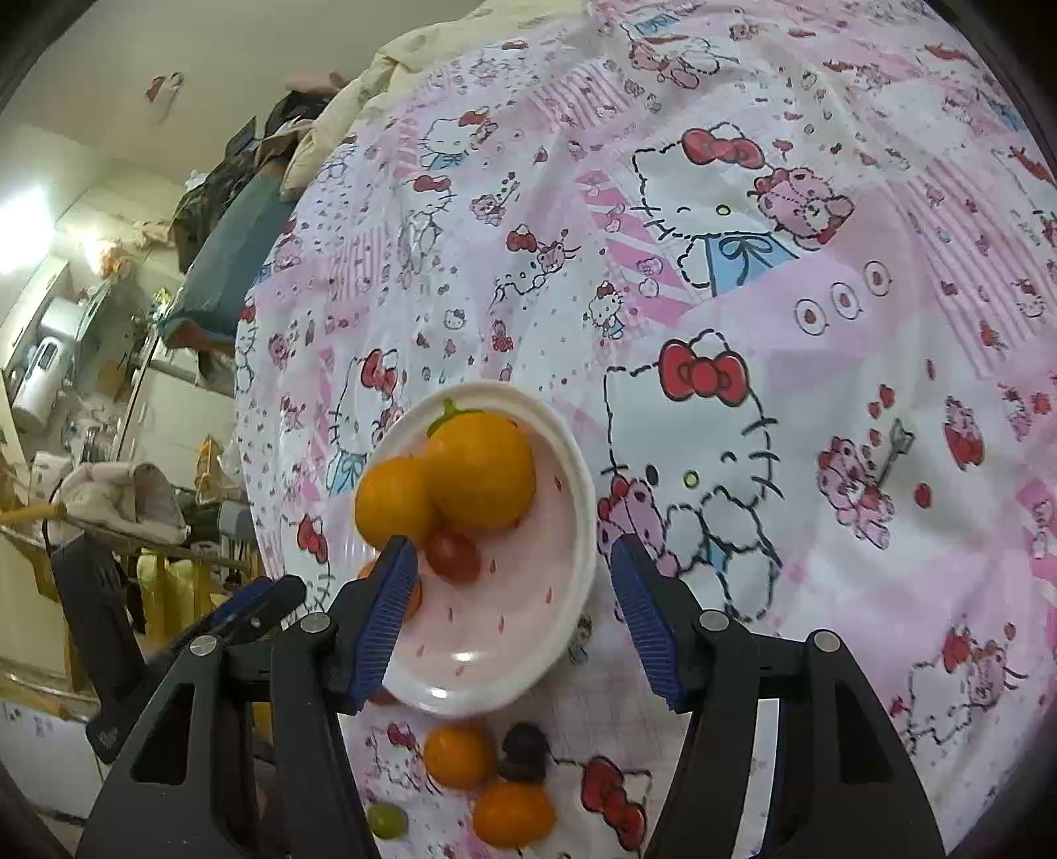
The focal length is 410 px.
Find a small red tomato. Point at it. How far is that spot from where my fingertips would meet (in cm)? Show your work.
Where the fingertips would meet: at (516, 553), depth ≈ 12.9 cm
Small red tomato: at (453, 556), depth ≈ 22.3 cm
Ahead = object depth - fingertip depth = 22.3 - 12.9 = 9.4 cm
Right of the fingertips ≈ -3.5 cm
Down from the fingertips ≈ 2.9 cm
Total distance = √(ahead² + right² + down²) = √(9.4² + (-3.5)² + 2.9²) = 10.4 cm
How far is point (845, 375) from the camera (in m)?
0.130
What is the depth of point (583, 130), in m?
0.265
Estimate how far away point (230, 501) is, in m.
1.687
